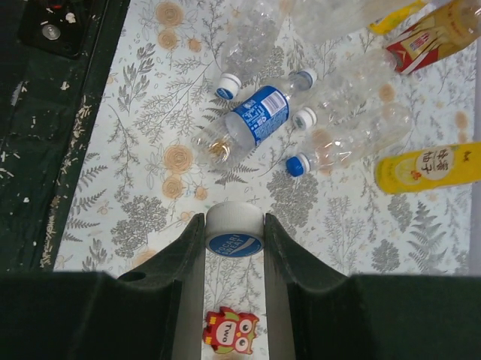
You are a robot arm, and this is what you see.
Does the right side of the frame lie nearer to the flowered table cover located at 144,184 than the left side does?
no
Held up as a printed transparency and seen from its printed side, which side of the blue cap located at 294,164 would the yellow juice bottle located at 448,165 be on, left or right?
right
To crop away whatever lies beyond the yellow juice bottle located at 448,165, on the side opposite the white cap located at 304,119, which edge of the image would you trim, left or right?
right
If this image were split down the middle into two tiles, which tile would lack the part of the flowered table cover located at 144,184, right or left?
right
